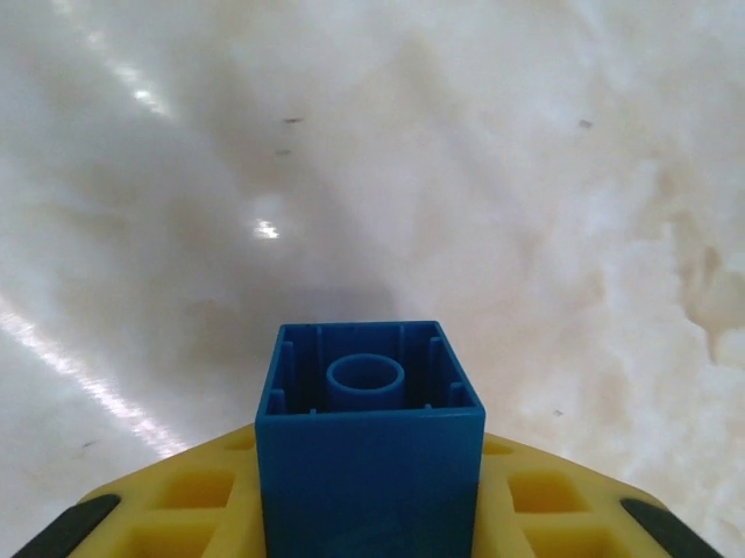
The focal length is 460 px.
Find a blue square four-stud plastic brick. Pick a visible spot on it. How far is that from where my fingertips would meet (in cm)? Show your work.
Where the fingertips would meet: at (368, 449), depth ~ 9.4 cm
Blue square four-stud plastic brick: at (370, 415), depth ~ 6.2 cm
Forward = object depth - fingertip depth = 6.2 - 9.4 = -3.2 cm
Right of the fingertips ~ 0.0 cm
Down from the fingertips ~ -1.6 cm
Distance = sqrt(forward**2 + right**2 + down**2) = sqrt((-3.2)**2 + 0.0**2 + (-1.6)**2) = 3.6 cm
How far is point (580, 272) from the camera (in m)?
0.14
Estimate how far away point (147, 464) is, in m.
0.11
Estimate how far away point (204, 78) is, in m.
0.09
